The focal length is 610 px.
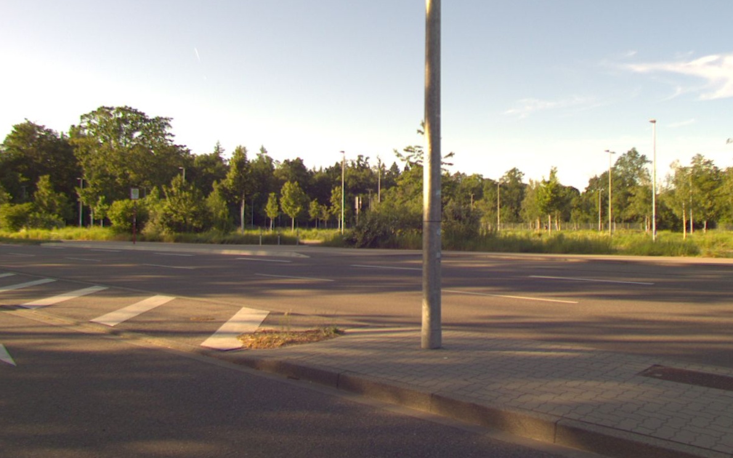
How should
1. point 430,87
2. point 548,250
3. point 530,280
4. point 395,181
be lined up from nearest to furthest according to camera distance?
point 430,87, point 530,280, point 548,250, point 395,181

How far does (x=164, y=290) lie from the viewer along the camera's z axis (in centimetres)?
1344

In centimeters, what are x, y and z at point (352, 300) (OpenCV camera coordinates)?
(-26, 125, 1120)

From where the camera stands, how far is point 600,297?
1086 centimetres

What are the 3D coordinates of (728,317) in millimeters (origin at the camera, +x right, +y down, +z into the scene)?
(5143, 1217, 8599)

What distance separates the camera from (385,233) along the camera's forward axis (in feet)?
104

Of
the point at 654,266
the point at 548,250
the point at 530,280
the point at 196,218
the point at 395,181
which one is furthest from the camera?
the point at 196,218

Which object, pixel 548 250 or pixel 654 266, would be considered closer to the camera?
pixel 654 266

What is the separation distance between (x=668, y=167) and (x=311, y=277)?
47955mm

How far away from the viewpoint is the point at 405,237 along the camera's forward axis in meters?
30.0

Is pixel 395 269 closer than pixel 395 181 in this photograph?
Yes

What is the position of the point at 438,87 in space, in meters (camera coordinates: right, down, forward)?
(0.75, -1.41, 6.22)

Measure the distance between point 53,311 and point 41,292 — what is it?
10.9 ft

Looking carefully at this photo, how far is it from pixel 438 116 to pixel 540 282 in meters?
8.46

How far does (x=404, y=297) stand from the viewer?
38.0ft

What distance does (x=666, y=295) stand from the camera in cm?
1111

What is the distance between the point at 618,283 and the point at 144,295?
982 cm

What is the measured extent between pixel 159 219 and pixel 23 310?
116 feet

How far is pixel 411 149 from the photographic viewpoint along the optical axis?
31.7 metres

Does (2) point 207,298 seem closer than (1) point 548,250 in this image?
Yes

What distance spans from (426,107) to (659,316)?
5.01 metres

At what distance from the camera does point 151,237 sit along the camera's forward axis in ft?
146

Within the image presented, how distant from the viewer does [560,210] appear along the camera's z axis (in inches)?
1825
